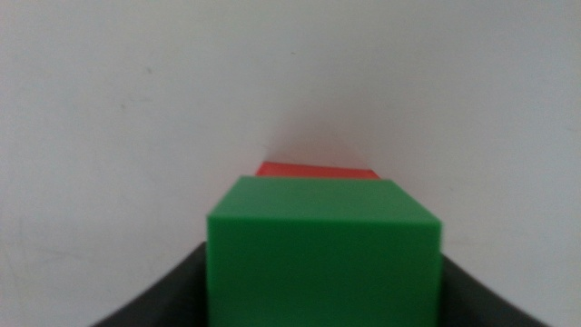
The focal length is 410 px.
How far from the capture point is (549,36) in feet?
0.568

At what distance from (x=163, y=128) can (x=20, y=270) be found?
0.325 ft

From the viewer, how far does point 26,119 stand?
186 mm

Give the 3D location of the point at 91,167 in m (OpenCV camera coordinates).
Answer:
(-0.091, 0.002, 0.188)

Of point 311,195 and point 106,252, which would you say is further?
point 106,252

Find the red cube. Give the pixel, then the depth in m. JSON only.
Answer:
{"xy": [316, 171], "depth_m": 0.182}

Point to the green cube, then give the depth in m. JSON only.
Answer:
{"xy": [323, 264], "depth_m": 0.091}

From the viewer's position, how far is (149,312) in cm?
7.8

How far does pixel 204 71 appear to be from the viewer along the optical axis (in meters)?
0.180

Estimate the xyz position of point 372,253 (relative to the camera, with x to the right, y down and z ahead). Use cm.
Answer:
(1.8, 2.0, 9.1)

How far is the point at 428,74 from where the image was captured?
177mm

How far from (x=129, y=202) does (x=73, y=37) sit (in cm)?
7.6

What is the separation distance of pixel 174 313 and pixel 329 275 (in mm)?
33

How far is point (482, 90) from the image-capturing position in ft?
0.580

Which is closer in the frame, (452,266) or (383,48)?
(452,266)

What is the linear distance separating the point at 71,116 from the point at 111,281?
79 millimetres

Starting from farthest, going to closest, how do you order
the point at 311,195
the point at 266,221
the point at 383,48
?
the point at 383,48
the point at 311,195
the point at 266,221

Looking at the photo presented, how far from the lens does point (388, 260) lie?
92 mm

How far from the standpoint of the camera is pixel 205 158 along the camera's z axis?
185mm
